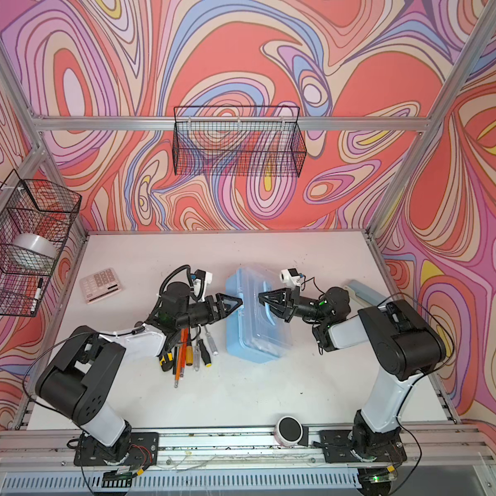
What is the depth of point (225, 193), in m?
1.150
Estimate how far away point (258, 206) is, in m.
1.203
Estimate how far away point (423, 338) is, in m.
0.521
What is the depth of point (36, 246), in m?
0.750
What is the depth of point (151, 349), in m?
0.637
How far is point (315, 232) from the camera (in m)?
1.275
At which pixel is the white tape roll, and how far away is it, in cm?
(36, 254), 71.3 cm
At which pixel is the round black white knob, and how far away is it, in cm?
(288, 430), 72.8 cm
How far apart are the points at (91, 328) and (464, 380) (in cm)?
95.8
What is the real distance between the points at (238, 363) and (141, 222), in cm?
68.8
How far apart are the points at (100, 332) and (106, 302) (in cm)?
50.1
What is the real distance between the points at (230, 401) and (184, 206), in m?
0.717
